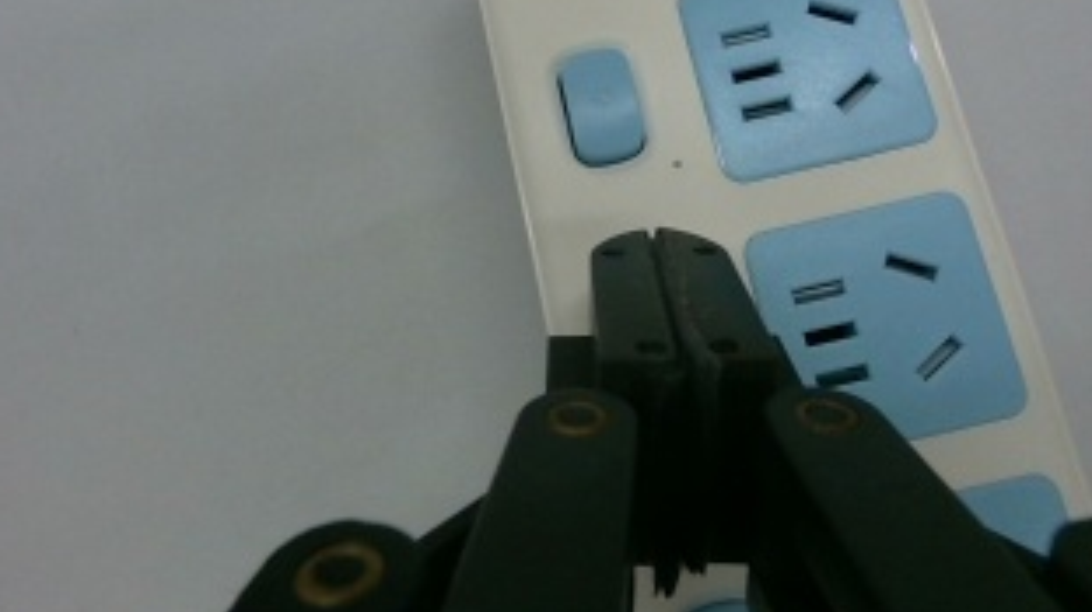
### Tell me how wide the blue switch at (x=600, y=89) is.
1.1 centimeters

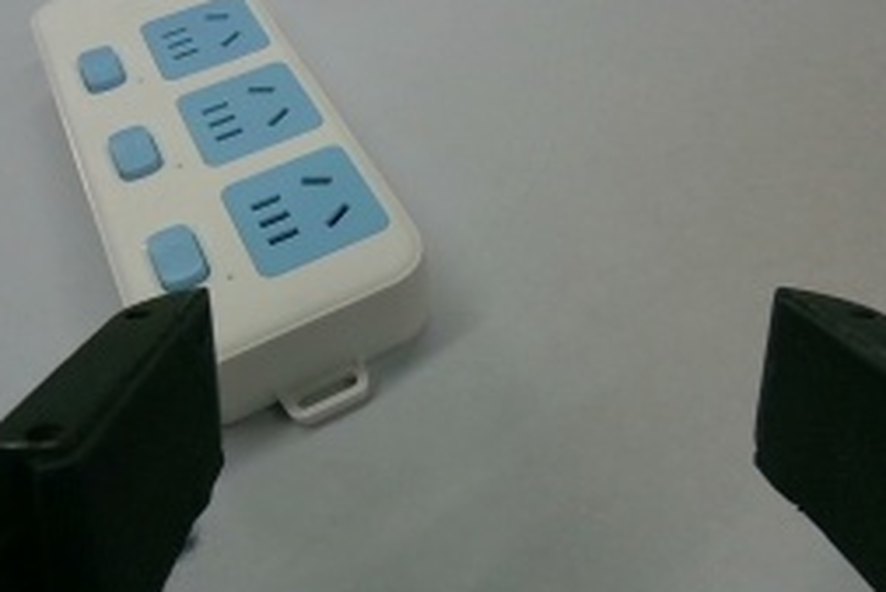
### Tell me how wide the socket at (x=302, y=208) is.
3.4 centimeters

